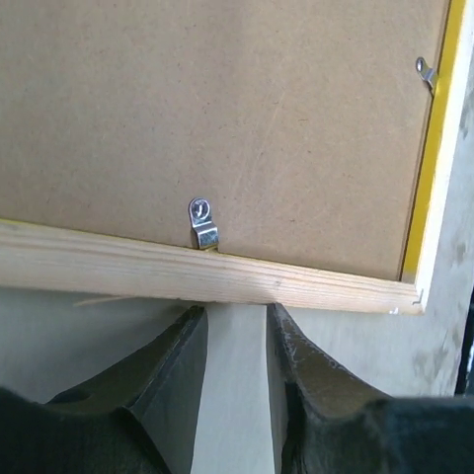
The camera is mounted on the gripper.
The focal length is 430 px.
Find the left/right offset of the brown backing board @ [67, 114] relative to the tips of the gripper.
Answer:
Left 4.5cm.
How far is the brown backing board @ [67, 114] in front of your fingers, counting only the gripper's forward direction?
Answer:
Approx. 2.4cm.
